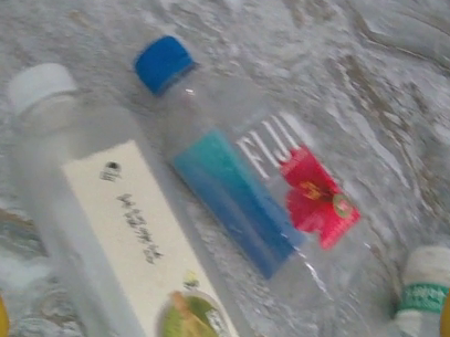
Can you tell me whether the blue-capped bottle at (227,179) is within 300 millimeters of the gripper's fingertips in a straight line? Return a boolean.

true

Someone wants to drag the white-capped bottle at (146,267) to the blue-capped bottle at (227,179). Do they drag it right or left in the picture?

right

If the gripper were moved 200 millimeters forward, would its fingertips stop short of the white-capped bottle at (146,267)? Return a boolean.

false

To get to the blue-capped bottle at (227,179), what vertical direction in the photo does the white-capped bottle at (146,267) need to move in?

up

